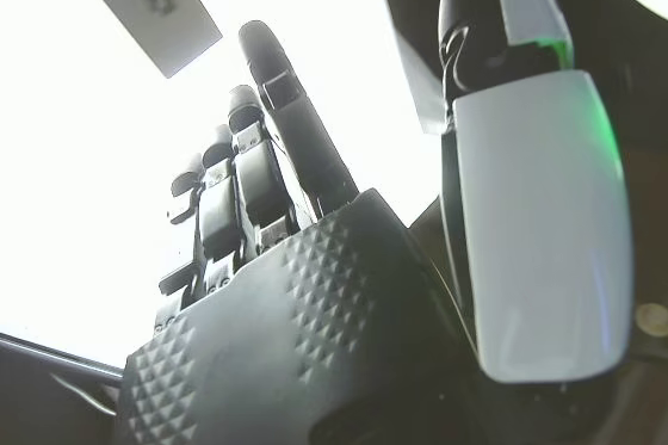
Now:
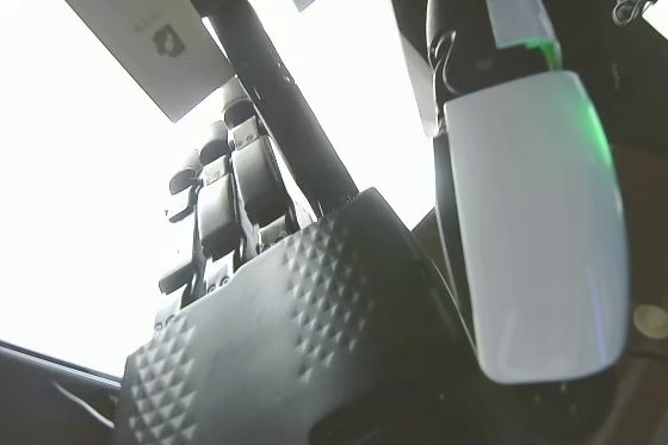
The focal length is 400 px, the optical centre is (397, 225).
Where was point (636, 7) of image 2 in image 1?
out of view
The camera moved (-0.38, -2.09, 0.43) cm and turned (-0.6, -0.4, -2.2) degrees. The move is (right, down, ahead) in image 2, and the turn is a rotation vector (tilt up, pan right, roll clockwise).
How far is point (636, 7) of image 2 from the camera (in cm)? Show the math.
In image 1: out of view, so can't triangulate
Estimated depth: about 20.0 cm
